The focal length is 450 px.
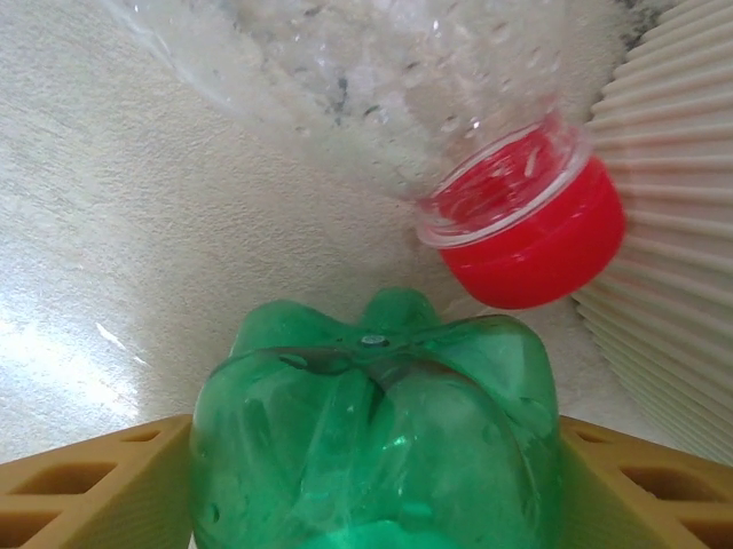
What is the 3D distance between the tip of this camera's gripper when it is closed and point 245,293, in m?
0.041

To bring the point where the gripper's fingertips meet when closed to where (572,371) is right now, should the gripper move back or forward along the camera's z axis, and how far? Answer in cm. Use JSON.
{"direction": "forward", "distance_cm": 2.6}

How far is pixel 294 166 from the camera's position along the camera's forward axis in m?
0.097

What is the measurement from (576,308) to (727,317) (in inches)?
1.91

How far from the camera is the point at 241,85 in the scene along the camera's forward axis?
9.2 cm

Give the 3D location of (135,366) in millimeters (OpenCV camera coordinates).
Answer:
(-51, 21, 101)

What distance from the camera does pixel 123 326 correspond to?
0.099 metres

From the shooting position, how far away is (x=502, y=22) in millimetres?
95

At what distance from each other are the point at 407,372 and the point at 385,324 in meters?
0.023

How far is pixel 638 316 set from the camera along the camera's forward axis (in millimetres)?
86

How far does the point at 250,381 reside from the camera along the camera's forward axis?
0.223ft

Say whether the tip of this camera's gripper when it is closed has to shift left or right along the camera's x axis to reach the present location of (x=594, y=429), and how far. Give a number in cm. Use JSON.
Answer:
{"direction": "right", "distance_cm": 4.2}

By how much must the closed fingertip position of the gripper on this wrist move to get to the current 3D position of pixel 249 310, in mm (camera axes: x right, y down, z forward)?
(-27, -25, 9)

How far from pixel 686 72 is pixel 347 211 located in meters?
0.070

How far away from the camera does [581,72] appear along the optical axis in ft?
0.335

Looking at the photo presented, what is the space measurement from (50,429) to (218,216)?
0.062 meters

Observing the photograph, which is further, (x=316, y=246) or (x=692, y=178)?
(x=316, y=246)

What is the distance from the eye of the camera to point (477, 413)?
0.065 m

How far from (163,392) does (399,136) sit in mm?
78

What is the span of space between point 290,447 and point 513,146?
0.059m

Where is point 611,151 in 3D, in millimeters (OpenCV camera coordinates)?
(52, -25, 94)

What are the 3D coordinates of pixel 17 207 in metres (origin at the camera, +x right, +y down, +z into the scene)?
(-0.070, -0.013, 0.090)

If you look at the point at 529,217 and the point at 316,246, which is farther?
the point at 316,246

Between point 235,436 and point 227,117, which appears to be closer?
point 235,436

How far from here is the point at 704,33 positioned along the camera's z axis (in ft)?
0.279
